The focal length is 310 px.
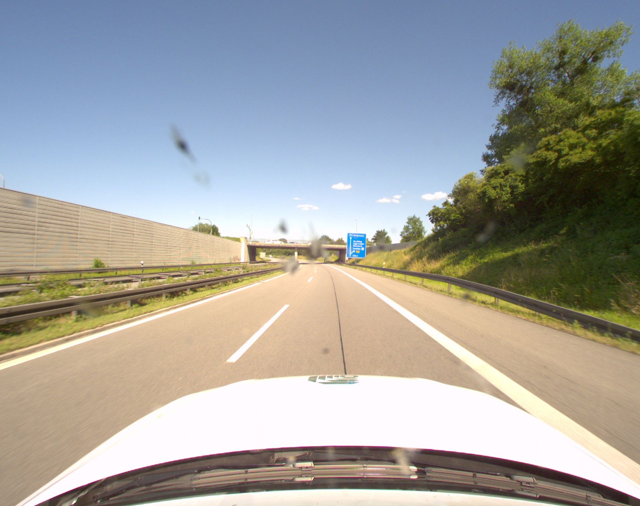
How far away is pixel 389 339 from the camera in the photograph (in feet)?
18.9

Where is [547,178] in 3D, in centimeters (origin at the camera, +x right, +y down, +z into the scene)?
(1412, -453, 1874)

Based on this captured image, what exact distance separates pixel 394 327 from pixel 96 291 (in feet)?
24.1

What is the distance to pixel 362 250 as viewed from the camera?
248ft

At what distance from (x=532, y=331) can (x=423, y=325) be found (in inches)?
83.1

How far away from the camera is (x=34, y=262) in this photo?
2395cm

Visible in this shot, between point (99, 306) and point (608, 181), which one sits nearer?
point (99, 306)

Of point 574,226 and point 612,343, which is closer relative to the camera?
point 612,343

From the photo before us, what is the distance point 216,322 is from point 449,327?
5.69 m

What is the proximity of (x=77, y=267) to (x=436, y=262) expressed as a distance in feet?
105

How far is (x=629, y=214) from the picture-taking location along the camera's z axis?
13408 mm

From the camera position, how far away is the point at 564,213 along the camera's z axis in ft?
59.8

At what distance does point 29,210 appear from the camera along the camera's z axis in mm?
23554

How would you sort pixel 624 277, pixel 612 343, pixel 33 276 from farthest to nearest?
pixel 33 276 > pixel 624 277 > pixel 612 343

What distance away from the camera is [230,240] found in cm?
7673

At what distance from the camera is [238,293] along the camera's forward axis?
597 inches

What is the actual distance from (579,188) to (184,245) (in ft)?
159

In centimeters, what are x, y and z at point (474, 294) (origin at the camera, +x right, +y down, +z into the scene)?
(635, 169, 1240)

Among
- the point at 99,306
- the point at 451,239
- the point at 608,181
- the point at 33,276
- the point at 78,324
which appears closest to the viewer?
the point at 78,324

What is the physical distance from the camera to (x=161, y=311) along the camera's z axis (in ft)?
31.8

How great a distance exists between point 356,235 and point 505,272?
197 feet

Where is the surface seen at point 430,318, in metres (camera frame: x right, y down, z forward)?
(2.80, 1.64, 7.69)

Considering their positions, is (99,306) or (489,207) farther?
(489,207)
